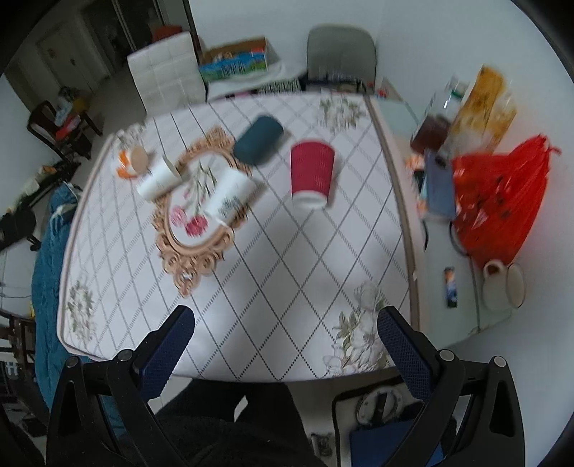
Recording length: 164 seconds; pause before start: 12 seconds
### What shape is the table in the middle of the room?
The table is rectangular.

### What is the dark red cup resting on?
The patterned tablecloth on the table.

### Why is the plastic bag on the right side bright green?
It's red, not green.

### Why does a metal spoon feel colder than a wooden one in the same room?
Metal conducts heat away from your hand faster than wood does.

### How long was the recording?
164 seconds

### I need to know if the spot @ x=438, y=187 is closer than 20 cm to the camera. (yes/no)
No

